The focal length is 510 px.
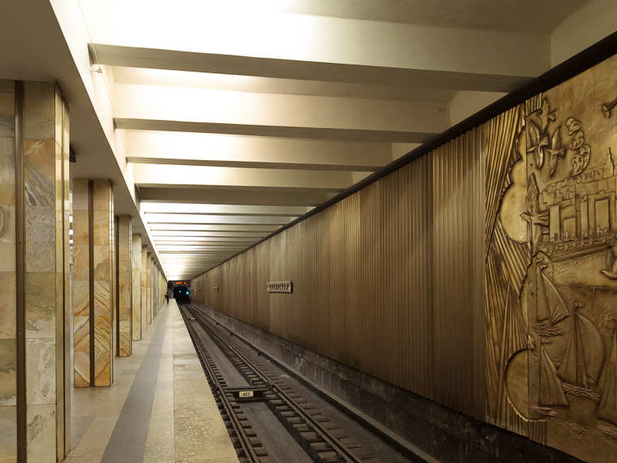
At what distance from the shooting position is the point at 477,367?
5647 millimetres

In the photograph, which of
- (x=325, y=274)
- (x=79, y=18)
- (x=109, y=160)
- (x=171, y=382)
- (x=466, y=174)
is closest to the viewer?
(x=79, y=18)

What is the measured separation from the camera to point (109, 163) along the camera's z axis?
24.4 feet

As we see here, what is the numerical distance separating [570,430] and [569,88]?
9.78 ft

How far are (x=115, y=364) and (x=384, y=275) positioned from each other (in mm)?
6264

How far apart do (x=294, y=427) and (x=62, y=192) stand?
572cm

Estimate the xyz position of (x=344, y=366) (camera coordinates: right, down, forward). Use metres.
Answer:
(0.76, 2.82, 10.54)

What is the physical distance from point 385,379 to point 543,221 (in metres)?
4.56

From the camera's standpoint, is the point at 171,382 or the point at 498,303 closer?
the point at 498,303

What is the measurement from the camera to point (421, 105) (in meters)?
6.78

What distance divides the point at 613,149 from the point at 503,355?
91.2 inches

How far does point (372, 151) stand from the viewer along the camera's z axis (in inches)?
335

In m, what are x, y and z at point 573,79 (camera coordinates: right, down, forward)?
(2.31, -1.32, 4.48)

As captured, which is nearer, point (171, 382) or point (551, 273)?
point (551, 273)

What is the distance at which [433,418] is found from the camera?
22.0 ft

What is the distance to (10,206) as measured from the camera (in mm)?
4422

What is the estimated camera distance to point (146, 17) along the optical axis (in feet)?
14.8

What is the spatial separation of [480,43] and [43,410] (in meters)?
5.11

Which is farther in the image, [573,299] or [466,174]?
[466,174]

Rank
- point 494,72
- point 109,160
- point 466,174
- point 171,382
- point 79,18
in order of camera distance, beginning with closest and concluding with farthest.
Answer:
point 79,18 → point 494,72 → point 466,174 → point 109,160 → point 171,382

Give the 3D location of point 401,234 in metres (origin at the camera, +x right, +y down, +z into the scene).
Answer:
(1.44, 0.06, 7.95)

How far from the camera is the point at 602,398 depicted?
3928mm

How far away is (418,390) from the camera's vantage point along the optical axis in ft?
23.3
